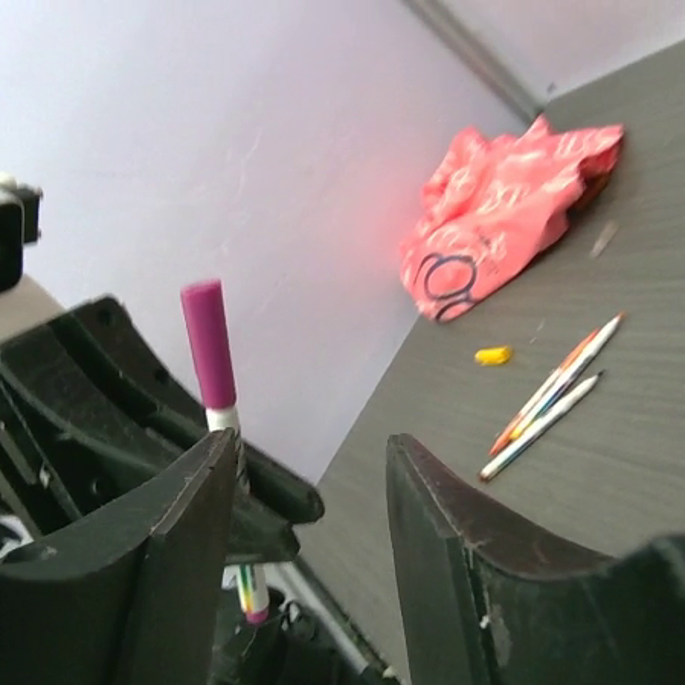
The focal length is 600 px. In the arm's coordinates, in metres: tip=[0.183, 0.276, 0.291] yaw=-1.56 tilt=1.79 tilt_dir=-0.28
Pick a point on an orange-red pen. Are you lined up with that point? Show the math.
Orange-red pen: at (572, 357)
Going straight down, the gripper lands: right of the image
Error right in the image ≈ 0.019 m (measured parallel to the ground, though from here the point appears left of the landing spot)
Error up in the image ≈ 0.325 m
Image right, in the arm's axes = (cos(yaw), sin(yaw)) = (cos(-1.56), sin(-1.56)) = (0.011, -1.000)
Image up, in the arm's axes = (-sin(yaw), cos(yaw)) = (1.000, 0.011)
Move = error right · image right + error up · image up = 0.019 · (0.011, -1.000) + 0.325 · (1.000, 0.011) = (0.325, -0.015) m
Goal = tip + move = (0.183, 0.276) + (0.325, -0.015) = (0.508, 0.261) m
Distance to move = √(0.325² + (-0.015)²) = 0.325 m
Lined up (within 0.02 m)? 0.325 ≥ 0.02, so no
